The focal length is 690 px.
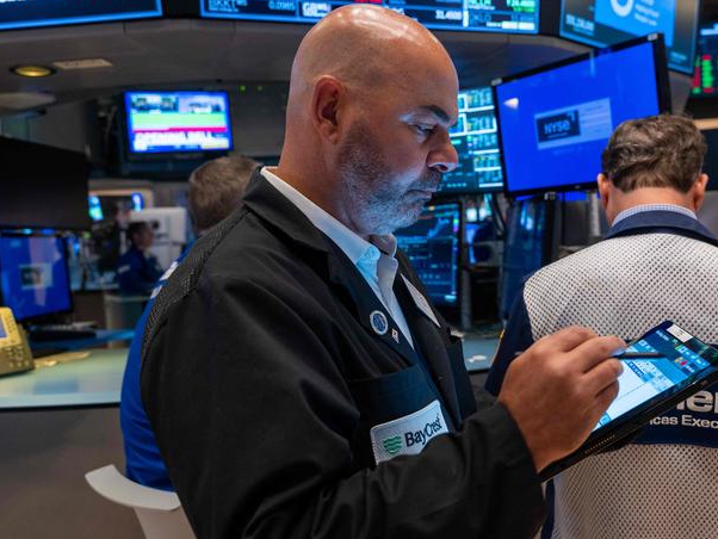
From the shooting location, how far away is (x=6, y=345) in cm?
268

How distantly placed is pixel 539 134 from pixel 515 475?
6.15 feet

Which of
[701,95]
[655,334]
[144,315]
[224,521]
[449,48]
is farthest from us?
[701,95]

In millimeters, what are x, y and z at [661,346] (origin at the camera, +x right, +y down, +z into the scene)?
(445, 113, 1011)

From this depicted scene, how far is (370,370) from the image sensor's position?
0.78 metres

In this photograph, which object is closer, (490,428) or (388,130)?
(490,428)

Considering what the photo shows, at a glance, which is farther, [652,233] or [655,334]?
[652,233]

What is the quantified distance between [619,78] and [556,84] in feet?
0.77

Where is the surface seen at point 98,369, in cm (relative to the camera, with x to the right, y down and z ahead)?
(-107, 41, 281)

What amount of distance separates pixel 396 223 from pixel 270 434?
0.40 meters

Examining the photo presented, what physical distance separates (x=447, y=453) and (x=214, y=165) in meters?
1.72

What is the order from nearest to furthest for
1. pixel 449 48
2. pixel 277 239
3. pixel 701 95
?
1. pixel 277 239
2. pixel 449 48
3. pixel 701 95

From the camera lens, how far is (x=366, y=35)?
874 mm

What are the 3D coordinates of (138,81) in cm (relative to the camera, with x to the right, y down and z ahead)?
(-113, -97, 352)

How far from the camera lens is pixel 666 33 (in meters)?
3.54

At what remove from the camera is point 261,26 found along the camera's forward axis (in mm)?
2643

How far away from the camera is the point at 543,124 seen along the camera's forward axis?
2337 millimetres

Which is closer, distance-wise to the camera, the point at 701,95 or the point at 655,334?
the point at 655,334

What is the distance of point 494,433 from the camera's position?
26.9 inches

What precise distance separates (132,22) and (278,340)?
222 centimetres

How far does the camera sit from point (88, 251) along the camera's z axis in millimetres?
8252

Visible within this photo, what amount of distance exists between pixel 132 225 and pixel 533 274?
514cm

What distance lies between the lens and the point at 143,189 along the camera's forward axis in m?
10.5
